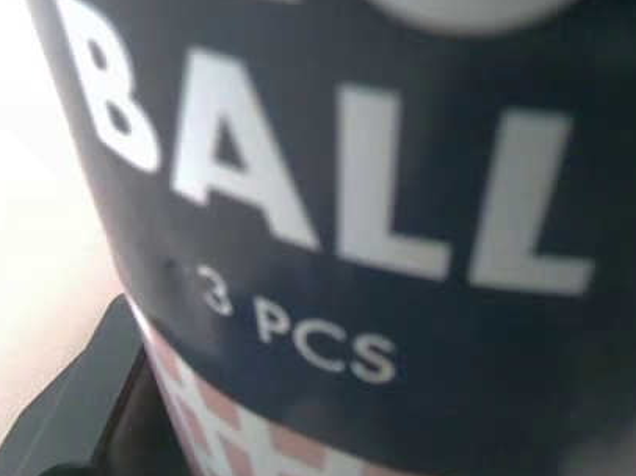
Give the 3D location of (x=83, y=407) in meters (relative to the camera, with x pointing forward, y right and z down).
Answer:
(0.060, -0.022, 0.016)

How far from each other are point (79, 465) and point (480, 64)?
4.8 centimetres

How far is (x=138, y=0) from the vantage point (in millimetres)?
41

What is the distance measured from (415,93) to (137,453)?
0.046 metres

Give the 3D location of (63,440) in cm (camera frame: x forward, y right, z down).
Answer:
(5.7, -2.3, 1.9)

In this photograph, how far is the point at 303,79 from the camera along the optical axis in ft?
0.124

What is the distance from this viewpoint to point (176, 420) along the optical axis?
0.061 metres

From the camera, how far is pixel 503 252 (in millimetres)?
40

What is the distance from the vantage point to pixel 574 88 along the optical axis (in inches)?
1.34

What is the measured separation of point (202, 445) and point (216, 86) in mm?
34

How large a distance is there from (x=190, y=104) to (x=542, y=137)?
2.3 centimetres

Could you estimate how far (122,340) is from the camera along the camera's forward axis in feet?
0.218

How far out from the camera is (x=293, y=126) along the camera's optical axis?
40 millimetres

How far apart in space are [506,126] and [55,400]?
0.163 ft

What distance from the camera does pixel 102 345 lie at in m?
0.066

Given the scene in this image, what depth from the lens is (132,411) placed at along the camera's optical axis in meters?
0.061

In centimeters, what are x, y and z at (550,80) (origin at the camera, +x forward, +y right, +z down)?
(3.4, 1.3, -0.9)
